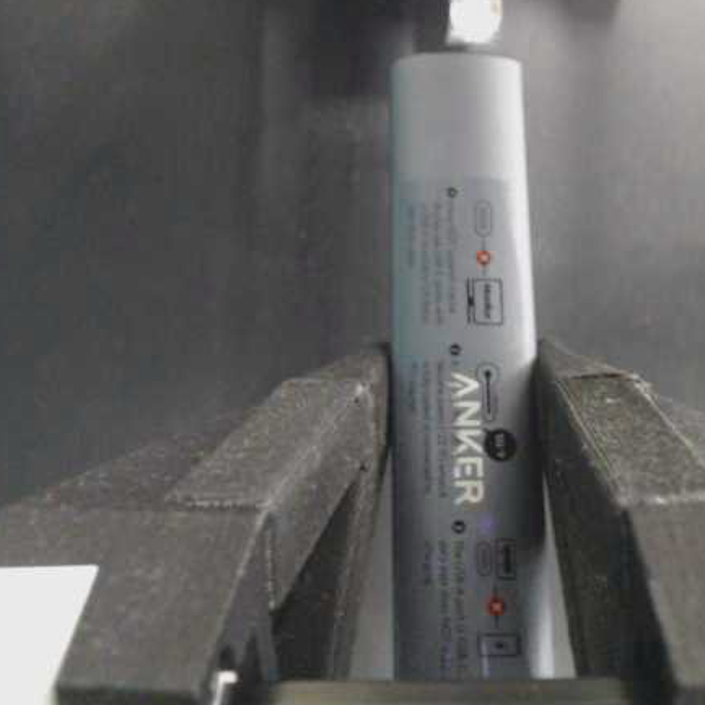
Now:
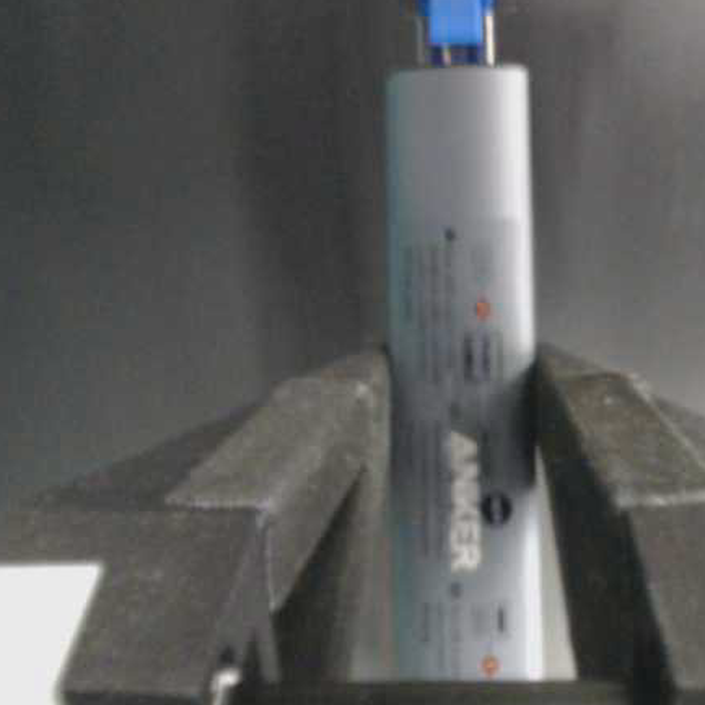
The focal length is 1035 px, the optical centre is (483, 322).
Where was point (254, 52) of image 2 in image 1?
[304, 3]
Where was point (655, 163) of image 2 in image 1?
[623, 167]
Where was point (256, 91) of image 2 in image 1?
[299, 34]
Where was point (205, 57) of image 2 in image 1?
out of view
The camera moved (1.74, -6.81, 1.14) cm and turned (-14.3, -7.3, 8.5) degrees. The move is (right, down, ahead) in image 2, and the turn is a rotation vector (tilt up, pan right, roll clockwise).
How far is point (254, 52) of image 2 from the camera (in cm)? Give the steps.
In image 1: (304, 3)
Lens distortion: small
Without the rotation = (304, 3) rotated by (14.3, 7.3, -8.5) degrees = (355, -276)
Shift in y = -276 − 52 = -328 px
Pixels from centre = -276 − 322 = -598 px
Depth = (focal length × move down − pixels from centre × move ahead) ÷ shift = (1035 × (-6.81) − (-598) × 1.14) ÷ (-328) = (-7048.35 − (-681.72)) ÷ (-328) = -6366.63 ÷ (-328) = 19.4 cm
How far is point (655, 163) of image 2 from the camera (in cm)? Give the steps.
In image 1: (623, 167)
Lens distortion: small
Without the rotation = (623, 167) rotated by (14.3, 7.3, -8.5) degrees = (729, -153)
Shift in y = -153 − 163 = -316 px
Pixels from centre = -153 − 322 = -475 px
Depth = (focal length × move down − pixels from centre × move ahead) ÷ shift = (1035 × (-6.81) − (-475) × 1.14) ÷ (-316) = (-7048.35 − (-541.5)) ÷ (-316) = -6506.85 ÷ (-316) = 20.6 cm
